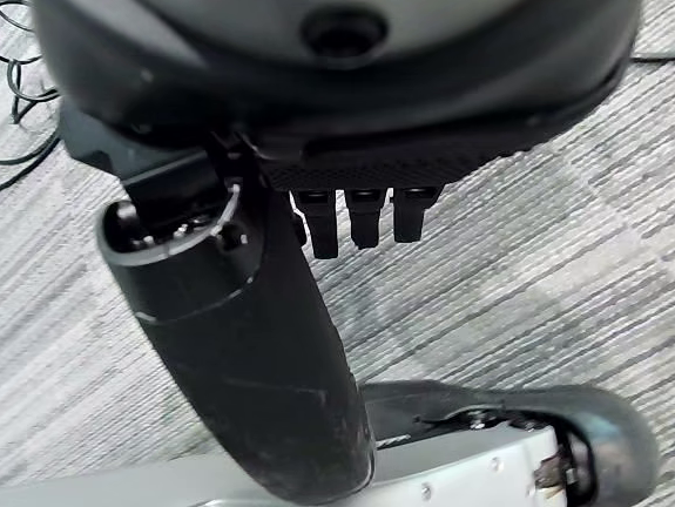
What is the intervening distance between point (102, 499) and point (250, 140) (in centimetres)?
9.4

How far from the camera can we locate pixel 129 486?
9.1 cm

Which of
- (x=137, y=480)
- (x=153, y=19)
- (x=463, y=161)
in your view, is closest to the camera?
(x=153, y=19)

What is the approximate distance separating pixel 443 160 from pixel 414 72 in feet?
0.070

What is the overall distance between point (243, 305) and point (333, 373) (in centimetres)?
2.7

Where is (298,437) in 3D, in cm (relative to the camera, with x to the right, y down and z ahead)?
(-0.8, 3.9, 7.3)

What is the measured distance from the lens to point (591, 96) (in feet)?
0.179

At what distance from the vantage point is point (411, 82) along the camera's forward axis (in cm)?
4.8

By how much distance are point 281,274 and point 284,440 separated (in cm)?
3.7

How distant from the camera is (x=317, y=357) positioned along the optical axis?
70 millimetres

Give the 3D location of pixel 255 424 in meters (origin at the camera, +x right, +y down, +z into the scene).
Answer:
(-0.016, 0.034, 0.069)

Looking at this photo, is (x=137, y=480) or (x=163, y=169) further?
(x=137, y=480)

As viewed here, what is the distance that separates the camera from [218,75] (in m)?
0.047

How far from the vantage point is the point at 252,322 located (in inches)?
2.39

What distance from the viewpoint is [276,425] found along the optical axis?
0.070m

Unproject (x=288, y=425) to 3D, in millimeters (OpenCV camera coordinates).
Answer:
(-10, 35, 71)

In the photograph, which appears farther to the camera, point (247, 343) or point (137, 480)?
point (137, 480)

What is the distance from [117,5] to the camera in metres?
0.042

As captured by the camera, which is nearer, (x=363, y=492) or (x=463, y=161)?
(x=463, y=161)

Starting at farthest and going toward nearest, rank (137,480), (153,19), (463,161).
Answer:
(137,480) → (463,161) → (153,19)

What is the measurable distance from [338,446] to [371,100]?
0.229ft

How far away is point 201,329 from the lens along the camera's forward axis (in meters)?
0.059

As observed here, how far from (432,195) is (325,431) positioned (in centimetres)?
6.8
